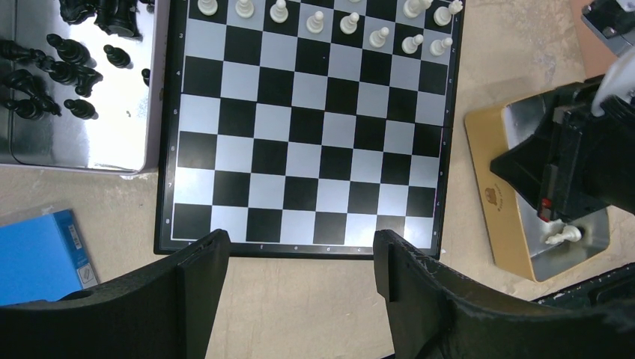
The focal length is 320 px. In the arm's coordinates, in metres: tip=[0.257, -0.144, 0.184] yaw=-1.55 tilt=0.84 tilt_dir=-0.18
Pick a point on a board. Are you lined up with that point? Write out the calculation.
Board: at (309, 115)
Going straight down, the gripper lands at: (276, 207)
Gap right in the picture ≈ 0.030 m
Gap up in the picture ≈ 0.086 m
Picture right, in the arm's axes = (cos(yaw), sin(yaw)) = (cos(-1.55), sin(-1.55)) = (0.021, -1.000)
Picture up, in the arm's axes = (-sin(yaw), cos(yaw)) = (1.000, 0.021)
Move = gap right × picture right + gap up × picture up = 0.030 × (0.021, -1.000) + 0.086 × (1.000, 0.021) = (0.087, -0.028) m
Target = tip + move = (0.257, -0.144) + (0.087, -0.028) = (0.344, -0.172) m
Length of the move = √(0.087² + (-0.028)²) = 0.091 m
Lined up (within 0.02 m)? 0.091 ≥ 0.02, so no
